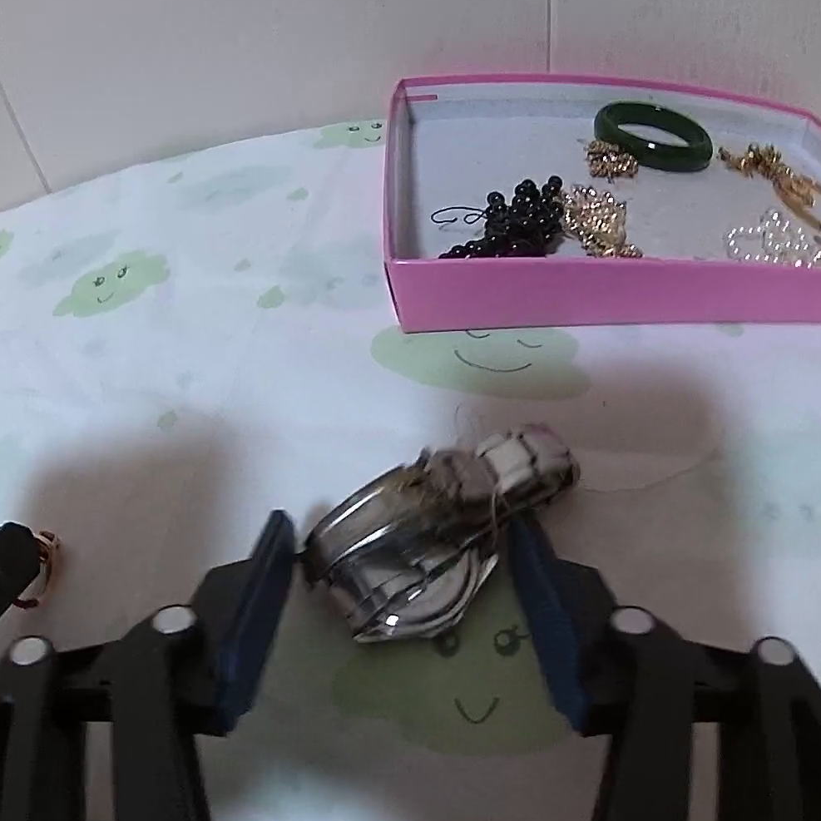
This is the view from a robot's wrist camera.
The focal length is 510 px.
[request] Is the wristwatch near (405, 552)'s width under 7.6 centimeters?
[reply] Yes.
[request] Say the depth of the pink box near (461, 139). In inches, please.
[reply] 10.1 inches.
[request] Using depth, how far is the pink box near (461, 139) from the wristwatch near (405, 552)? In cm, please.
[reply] 23.4 centimeters.
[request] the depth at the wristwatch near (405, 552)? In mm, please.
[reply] 109 millimeters.
